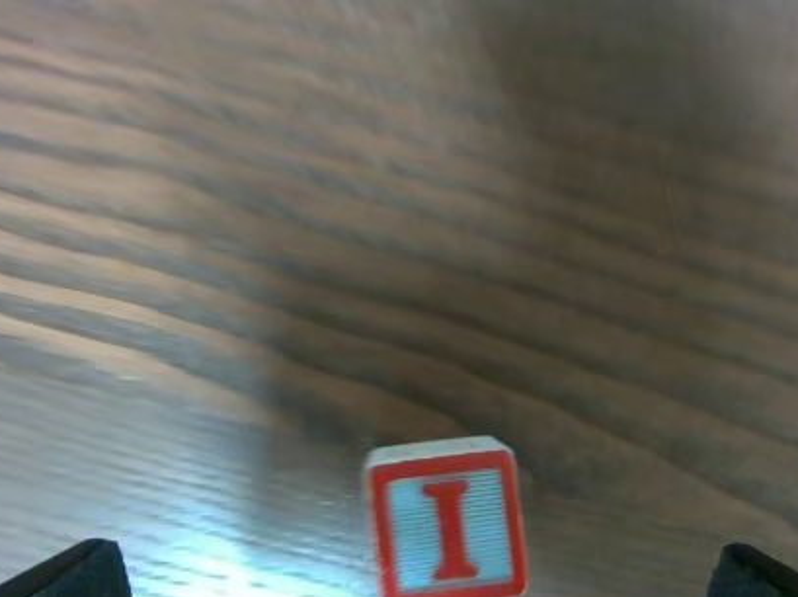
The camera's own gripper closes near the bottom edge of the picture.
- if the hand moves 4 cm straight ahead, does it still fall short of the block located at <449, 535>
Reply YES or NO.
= NO.
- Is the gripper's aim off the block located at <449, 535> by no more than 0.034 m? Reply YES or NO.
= YES.
